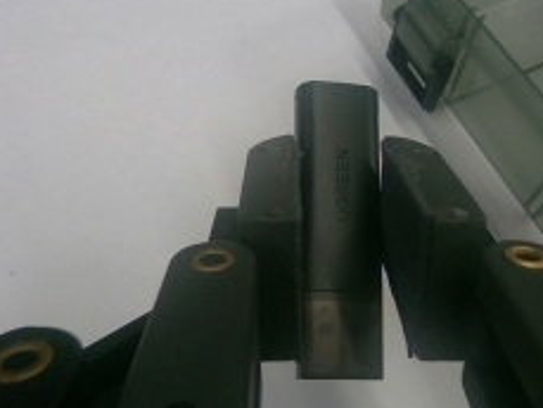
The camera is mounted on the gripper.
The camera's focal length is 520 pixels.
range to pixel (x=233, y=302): 6.5 cm
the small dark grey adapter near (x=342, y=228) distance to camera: 10.4 cm
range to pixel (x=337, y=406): 13.4 cm
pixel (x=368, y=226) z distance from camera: 10.4 cm
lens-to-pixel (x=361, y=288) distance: 9.9 cm
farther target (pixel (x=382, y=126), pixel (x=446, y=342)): pixel (x=382, y=126)
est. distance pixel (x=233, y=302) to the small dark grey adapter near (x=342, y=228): 4.4 cm
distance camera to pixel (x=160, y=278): 15.4 cm
